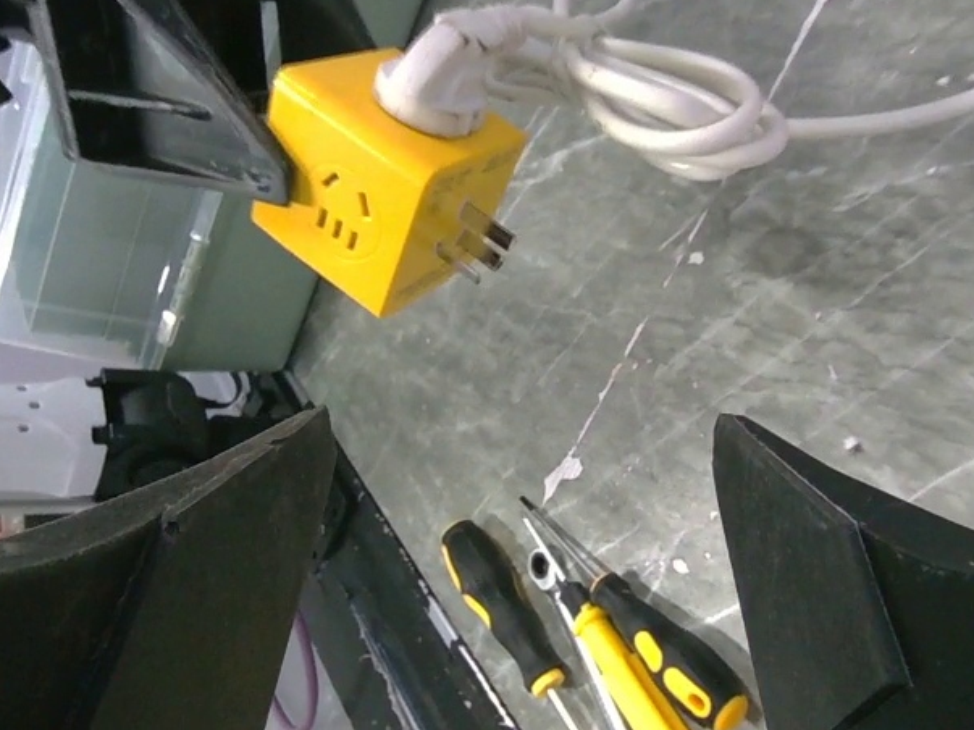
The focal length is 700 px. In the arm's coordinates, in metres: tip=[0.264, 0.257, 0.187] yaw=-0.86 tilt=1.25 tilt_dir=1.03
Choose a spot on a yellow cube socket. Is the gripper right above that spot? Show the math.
Yellow cube socket: pixel (385, 222)
Where the gripper would land: (850, 471)
Gap right in the picture ≈ -0.060 m
Gap up in the picture ≈ 0.066 m
Picture right, in the arm's axes = (cos(yaw), sin(yaw)) = (cos(-0.86), sin(-0.86)) = (0.652, -0.758)
Picture up, in the arm's axes = (-sin(yaw), cos(yaw)) = (0.758, 0.652)
Move = gap right × picture right + gap up × picture up = -0.060 × (0.652, -0.758) + 0.066 × (0.758, 0.652) = (0.011, 0.089) m
Target = tip + move = (0.264, 0.257) + (0.011, 0.089) = (0.275, 0.346) m
Length of the move = √(0.011² + 0.089²) = 0.090 m
Lined up (within 0.02 m)? 0.090 ≥ 0.02, so no
